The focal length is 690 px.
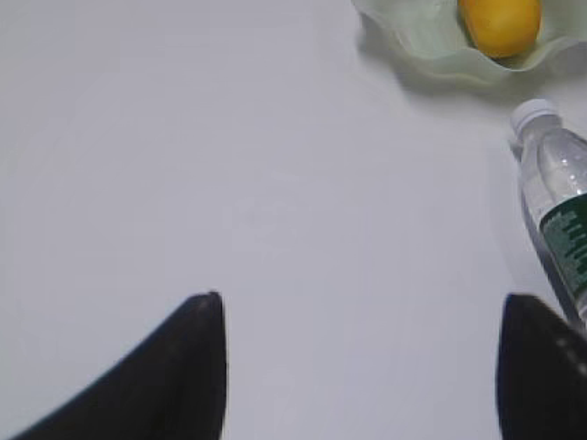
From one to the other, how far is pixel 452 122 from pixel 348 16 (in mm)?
158

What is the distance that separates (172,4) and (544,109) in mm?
345

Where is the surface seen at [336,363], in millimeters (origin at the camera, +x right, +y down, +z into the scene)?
(24, 79, 387)

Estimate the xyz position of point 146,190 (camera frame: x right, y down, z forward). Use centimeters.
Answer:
(-9.9, -2.0, 47.4)

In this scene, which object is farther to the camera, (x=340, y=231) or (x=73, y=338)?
(x=340, y=231)

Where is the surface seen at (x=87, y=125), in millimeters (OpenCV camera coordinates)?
(-152, -71, 519)

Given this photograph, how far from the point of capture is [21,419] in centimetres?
37.7

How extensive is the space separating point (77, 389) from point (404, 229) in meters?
0.21

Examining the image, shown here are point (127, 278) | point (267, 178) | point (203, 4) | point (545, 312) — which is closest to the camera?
point (545, 312)

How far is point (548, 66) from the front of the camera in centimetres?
54.1

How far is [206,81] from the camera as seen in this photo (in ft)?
1.79

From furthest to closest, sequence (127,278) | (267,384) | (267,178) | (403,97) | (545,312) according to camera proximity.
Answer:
(403,97) > (267,178) > (127,278) > (267,384) > (545,312)

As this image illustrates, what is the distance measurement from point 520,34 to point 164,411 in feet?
1.62

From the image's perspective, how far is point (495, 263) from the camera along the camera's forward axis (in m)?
0.42

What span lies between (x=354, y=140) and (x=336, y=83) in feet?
0.22

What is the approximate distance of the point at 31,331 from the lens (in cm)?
41.1

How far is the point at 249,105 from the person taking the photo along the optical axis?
0.53 metres

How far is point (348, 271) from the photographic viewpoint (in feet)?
1.39

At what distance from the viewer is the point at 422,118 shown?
1.668 ft

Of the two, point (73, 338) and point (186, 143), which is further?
point (186, 143)

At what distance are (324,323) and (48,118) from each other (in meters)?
0.27

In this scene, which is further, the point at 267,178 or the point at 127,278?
the point at 267,178

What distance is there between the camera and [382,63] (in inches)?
21.74
